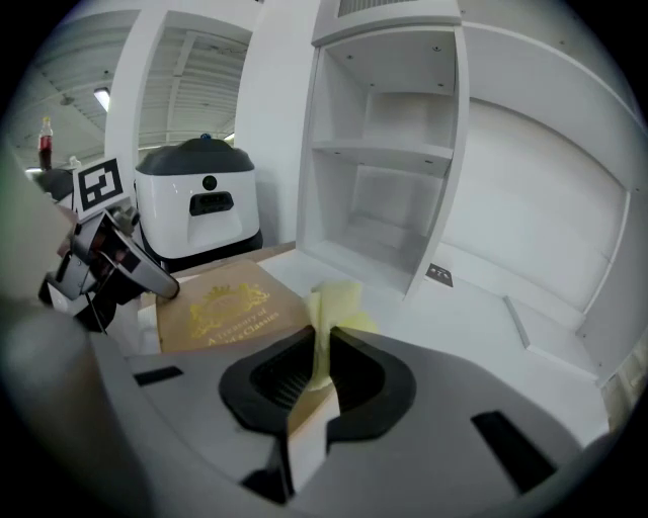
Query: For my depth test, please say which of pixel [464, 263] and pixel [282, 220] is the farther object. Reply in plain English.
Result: I'd go with pixel [282, 220].
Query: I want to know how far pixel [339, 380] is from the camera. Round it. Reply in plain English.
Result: 9 cm or so.
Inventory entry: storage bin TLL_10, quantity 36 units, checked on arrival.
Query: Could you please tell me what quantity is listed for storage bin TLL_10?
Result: The listed quantity for storage bin TLL_10 is 36 units.
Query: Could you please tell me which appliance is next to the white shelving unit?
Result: A rounded white appliance with a dark lid is to the left of the shelving unit.
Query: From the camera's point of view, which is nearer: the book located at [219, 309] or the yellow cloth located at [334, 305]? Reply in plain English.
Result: It's the yellow cloth.
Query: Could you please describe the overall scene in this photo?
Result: The photo shows a white work surface with an open white shelving unit, seen past a gripper holding something pale yellow. To the left are a white appliance with a dark lid, a tan item with gold decoration and a dark mechanical device with a black-and-white marker. Openings in the wall behind show a larger room with a white ceiling.
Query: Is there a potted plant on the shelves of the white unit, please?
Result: No, the shelves look empty.
